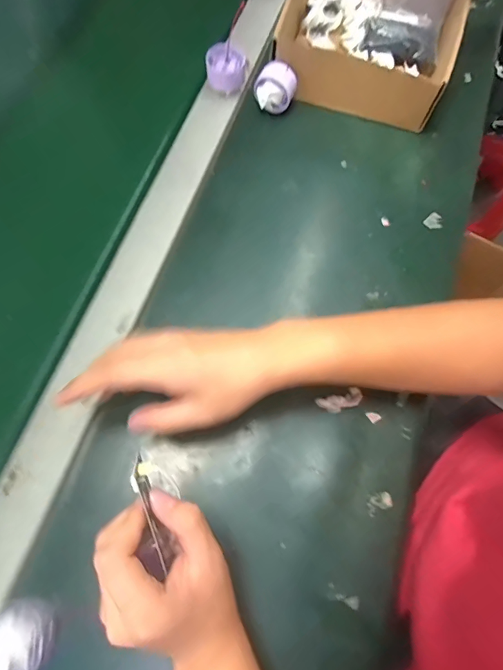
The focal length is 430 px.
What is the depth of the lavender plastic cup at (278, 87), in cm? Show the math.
Endpoints: (275, 60), (275, 115)
Real size ≈ 6.8 cm
Size in pixels = 115 - 60 = 55 px
Distance from the camera = focal length × real size / size in pixels = 430 × 6.8 / 55 = 53.2 cm
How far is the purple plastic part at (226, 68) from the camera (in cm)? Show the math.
Endpoints: (226, 40), (226, 96)
Real size ≈ 6.8 cm
Size in pixels = 96 - 40 = 56 px
Distance from the camera = focal length × real size / size in pixels = 430 × 6.8 / 56 = 52.2 cm
